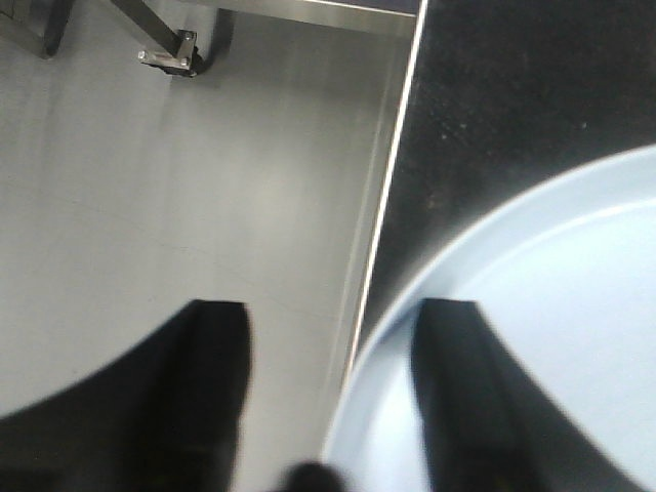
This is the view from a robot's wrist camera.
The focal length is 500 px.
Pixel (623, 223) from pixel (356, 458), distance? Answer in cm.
It's about 9.6 centimeters.
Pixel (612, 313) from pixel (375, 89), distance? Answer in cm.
It's about 87.3 centimeters.
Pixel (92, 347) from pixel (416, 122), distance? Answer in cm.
It's about 103.0 centimeters.
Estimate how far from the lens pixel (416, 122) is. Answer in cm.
Roughly 13.8 centimeters.
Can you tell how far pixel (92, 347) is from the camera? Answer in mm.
Looks like 1011 millimeters.
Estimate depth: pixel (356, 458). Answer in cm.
It's 13.8 centimeters away.
